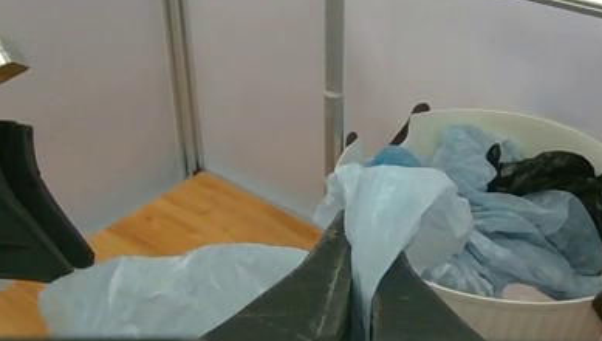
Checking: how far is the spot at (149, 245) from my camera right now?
Maybe 110.4 centimeters.

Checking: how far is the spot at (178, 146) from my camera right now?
Maybe 127.3 centimeters.

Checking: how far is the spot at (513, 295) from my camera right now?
Maybe 59.4 centimeters.

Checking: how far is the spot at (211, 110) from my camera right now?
Maybe 121.2 centimeters.

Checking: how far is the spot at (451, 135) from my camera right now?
Maybe 81.9 centimeters.

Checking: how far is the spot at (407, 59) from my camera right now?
Maybe 89.6 centimeters.

